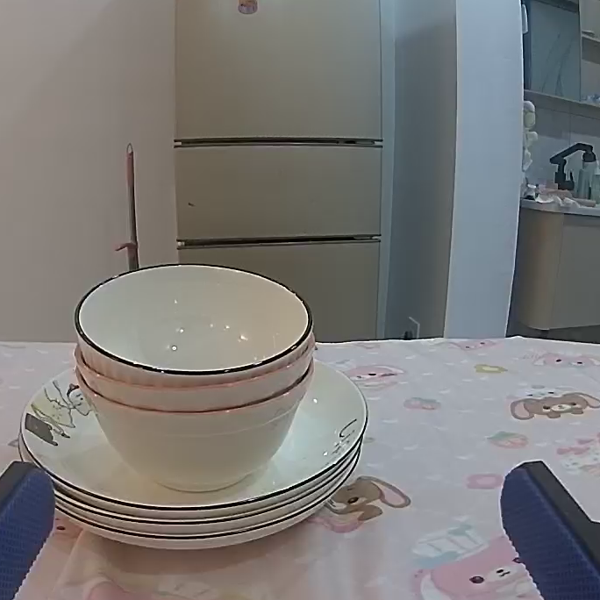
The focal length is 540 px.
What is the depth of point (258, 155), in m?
1.272
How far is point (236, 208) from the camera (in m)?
1.298
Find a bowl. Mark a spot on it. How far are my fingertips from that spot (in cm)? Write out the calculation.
Where the fingertips would meet: pixel (278, 449), depth ~ 13.1 cm
Bowl: pixel (180, 324), depth ~ 29.5 cm
Ahead = object depth - fingertip depth = 29.5 - 13.1 = 16.4 cm
Right of the fingertips ~ -5.4 cm
Down from the fingertips ~ -2.6 cm
Total distance = sqrt(ahead**2 + right**2 + down**2) = sqrt(16.4**2 + (-5.4)**2 + (-2.6)**2) = 17.5 cm
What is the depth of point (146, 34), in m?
1.574
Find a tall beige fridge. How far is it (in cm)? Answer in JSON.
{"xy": [277, 150], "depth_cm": 127.7}
